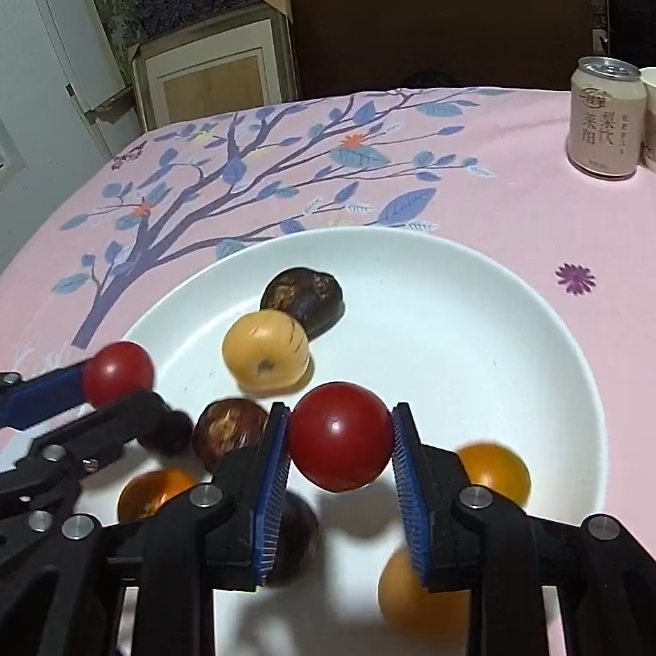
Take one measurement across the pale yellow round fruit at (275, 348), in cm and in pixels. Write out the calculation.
Physical size ≈ 4.3 cm
Opposite edges: (225, 363), (308, 339)
Size in pixels = √((308 − 225)² + (363 − 339)²) = 86 px
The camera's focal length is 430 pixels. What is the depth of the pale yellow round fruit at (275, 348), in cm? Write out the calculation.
Depth = focal length × physical size ÷ size in pixels = 430 × 4.3 ÷ 86 = 21.5 cm
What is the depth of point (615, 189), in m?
0.283
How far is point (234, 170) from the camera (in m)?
0.422
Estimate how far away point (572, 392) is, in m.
0.164
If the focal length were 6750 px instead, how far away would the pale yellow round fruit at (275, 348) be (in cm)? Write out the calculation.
Depth = focal length × physical size ÷ size in pixels = 6750 × 4.3 ÷ 86 = 337.5 cm
